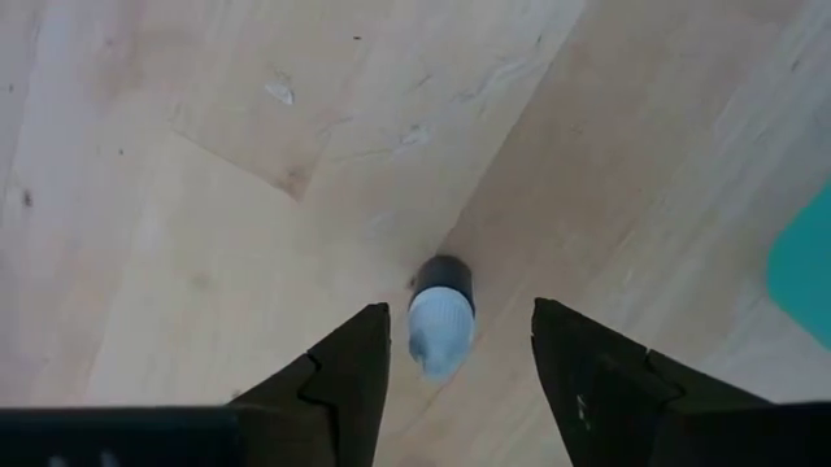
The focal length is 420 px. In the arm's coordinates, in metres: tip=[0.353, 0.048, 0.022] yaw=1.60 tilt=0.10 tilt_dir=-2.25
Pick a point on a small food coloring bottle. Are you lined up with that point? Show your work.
Small food coloring bottle: pixel (440, 318)
Going straight down, the gripper lands at: (458, 311)
Error right in the image ≈ -0.004 m
Error up in the image ≈ 0.002 m
Image right, in the arm's axes = (cos(yaw), sin(yaw)) = (cos(1.60), sin(1.60)) = (-0.029, 1.000)
Image up, in the arm's axes = (-sin(yaw), cos(yaw)) = (-1.000, -0.029)
Move = error right * image right + error up * image up = -0.004 * (-0.029, 1.000) + 0.002 * (-1.000, -0.029) = (-0.002, -0.004) m
Goal = tip + move = (0.353, 0.048) + (-0.002, -0.004) = (0.351, 0.044) m
Distance to move = sqrt((-0.002)^2 + (-0.004)^2) = 0.004 m
Lined up (within 0.02 m)? 0.004 < 0.02, so yes
